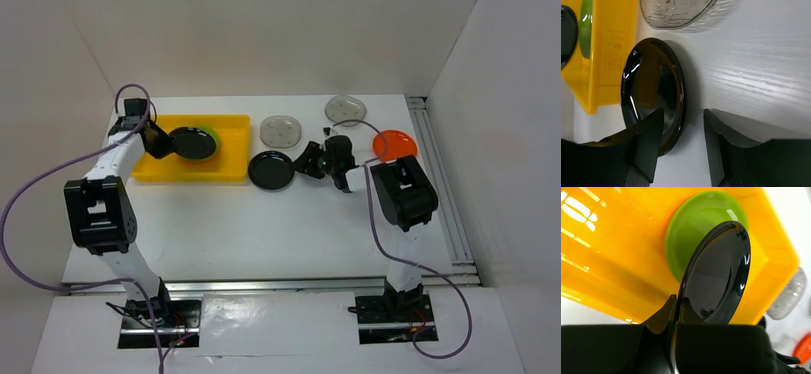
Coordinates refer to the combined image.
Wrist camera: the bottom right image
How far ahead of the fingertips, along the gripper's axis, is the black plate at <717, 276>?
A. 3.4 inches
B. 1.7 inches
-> B
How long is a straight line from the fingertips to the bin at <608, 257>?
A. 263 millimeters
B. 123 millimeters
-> B
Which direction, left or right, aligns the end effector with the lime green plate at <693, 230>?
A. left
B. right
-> B
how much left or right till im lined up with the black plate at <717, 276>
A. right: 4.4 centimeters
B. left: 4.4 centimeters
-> A
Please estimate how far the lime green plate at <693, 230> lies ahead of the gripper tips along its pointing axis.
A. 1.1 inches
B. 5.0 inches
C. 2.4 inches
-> B
